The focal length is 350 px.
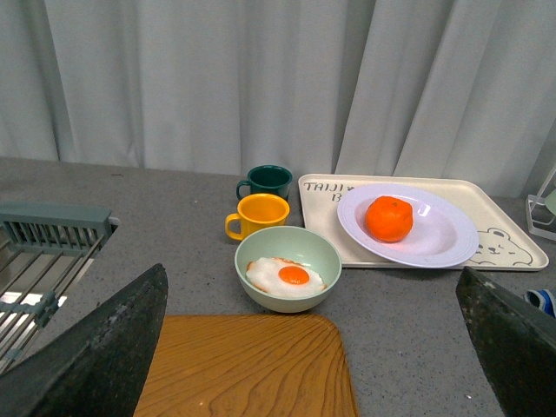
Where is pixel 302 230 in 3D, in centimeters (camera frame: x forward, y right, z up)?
(48.6, 3.5, -2.4)

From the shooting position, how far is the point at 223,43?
1.910 feet

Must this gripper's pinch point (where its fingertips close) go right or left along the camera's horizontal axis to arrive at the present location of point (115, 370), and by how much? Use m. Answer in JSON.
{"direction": "left", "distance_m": 0.045}

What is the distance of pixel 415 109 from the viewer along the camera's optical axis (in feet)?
2.123

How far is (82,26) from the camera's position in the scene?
0.578 metres

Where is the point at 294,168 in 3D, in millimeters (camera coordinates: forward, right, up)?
(713, 34, 92)

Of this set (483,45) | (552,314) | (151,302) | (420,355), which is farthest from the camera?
(483,45)

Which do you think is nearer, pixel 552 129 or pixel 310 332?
pixel 310 332

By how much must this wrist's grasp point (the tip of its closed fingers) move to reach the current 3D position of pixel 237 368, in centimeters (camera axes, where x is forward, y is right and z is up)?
(25.0, -5.1, -14.0)

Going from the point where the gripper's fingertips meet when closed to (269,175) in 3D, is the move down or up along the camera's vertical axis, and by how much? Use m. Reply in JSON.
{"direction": "up", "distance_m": 0.086}

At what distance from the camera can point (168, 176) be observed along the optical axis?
0.711m

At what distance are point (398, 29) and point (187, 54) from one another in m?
0.354

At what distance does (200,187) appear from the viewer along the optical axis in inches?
26.88

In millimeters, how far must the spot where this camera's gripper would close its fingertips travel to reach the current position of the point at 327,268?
362

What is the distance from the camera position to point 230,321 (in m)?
0.400

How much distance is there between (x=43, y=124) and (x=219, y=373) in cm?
64.0

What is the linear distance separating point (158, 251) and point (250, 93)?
32.7cm

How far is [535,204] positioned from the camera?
659 millimetres

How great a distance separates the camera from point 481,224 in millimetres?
625

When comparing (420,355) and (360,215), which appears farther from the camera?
(360,215)

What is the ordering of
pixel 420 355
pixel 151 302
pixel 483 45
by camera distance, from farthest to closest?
pixel 483 45
pixel 420 355
pixel 151 302

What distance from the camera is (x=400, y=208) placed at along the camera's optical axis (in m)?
0.537

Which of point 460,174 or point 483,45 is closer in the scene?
point 483,45

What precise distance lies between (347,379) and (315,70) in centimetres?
48.3

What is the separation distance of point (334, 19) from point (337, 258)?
383mm

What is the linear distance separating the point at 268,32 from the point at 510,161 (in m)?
0.524

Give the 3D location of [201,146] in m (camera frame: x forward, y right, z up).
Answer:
(0.692, -0.151, 0.134)
